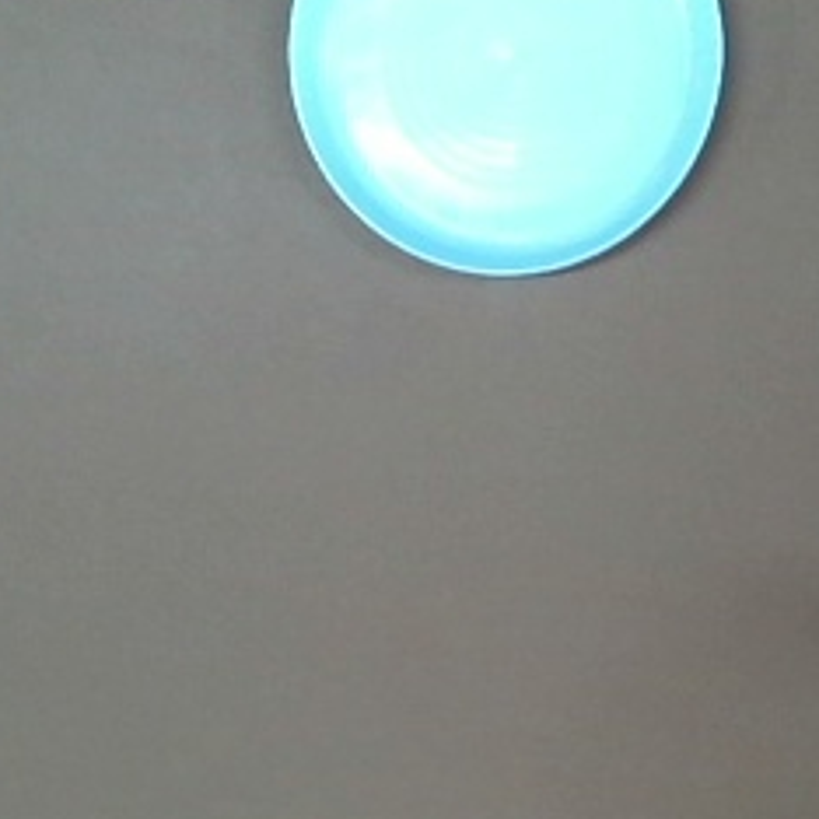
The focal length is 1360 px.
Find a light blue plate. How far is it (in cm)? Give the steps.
Position in the image: (505, 12)
Opposite edges: (292, 50), (722, 50)
Span in the image = 722 - 292 = 430 px
Physical span ≈ 18.4 cm
Distance from the camera = focal length · physical span / span in the image = 1360 · 18.4 / 430 = 58.2 cm
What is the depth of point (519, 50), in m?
0.585
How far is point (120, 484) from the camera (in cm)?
63.3
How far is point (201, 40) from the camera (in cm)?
59.9
